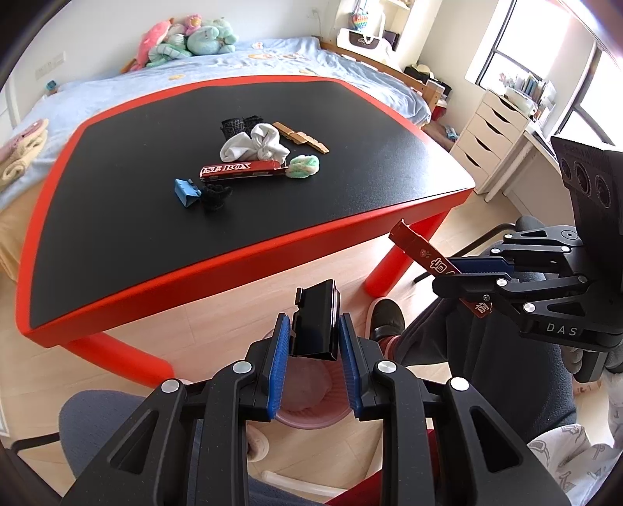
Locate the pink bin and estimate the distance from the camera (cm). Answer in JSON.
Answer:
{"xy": [311, 405], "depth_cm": 51.1}

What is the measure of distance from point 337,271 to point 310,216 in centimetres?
55.1

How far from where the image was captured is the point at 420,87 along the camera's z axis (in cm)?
79.6

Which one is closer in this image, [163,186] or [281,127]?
[163,186]

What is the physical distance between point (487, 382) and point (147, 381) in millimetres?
600

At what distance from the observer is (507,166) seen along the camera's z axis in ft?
3.536

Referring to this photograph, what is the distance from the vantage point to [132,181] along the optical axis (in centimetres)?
20.7

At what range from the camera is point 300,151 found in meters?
0.283

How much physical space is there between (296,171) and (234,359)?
50.7cm

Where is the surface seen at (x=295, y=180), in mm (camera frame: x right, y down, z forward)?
(-20, -90, 249)

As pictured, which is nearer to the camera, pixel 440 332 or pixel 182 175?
pixel 182 175

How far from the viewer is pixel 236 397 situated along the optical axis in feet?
0.205

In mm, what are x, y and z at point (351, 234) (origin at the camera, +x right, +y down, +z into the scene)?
(39, -30, 247)

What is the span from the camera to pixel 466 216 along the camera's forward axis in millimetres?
1140

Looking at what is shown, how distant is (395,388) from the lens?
0.065 meters

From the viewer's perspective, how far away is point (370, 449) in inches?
19.24

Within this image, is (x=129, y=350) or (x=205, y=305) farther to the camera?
(x=205, y=305)

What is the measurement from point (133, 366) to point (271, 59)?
4.361ft
